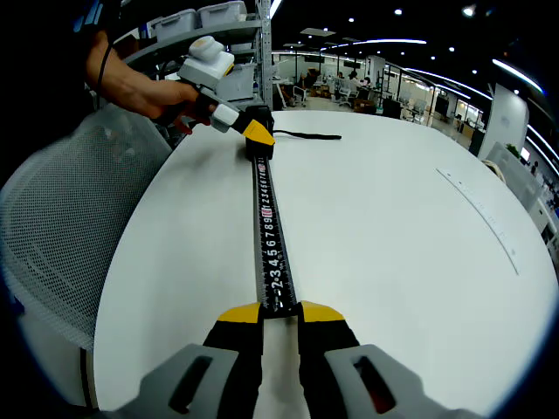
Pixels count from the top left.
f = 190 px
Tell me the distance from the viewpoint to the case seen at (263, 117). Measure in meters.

0.257 meters.

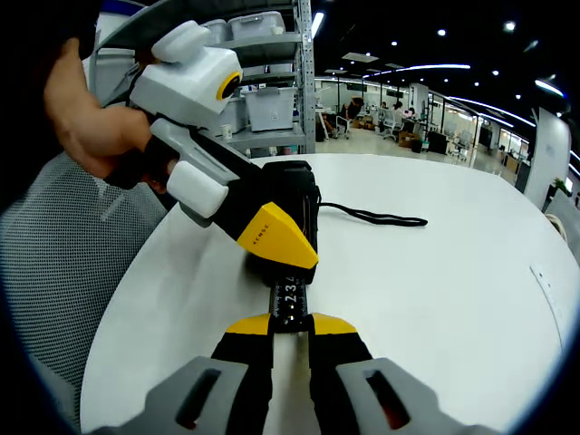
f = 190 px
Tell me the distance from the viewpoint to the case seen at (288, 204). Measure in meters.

0.136 meters.

